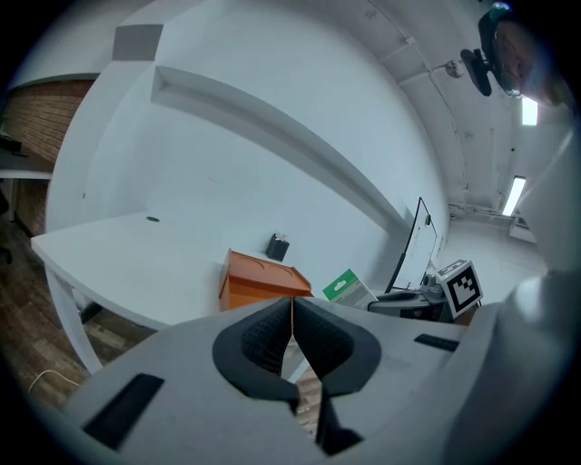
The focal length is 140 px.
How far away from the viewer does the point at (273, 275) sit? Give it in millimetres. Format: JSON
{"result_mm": 430}

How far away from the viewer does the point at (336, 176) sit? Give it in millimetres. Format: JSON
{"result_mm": 1050}

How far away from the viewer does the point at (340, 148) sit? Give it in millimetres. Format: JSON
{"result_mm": 819}

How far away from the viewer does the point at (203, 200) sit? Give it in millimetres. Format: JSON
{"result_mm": 711}

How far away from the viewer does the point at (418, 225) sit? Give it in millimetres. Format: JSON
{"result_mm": 1221}

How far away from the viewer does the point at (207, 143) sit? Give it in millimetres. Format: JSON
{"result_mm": 654}

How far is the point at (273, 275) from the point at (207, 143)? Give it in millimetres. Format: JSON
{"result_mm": 828}

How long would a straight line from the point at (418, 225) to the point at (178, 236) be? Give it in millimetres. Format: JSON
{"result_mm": 2075}

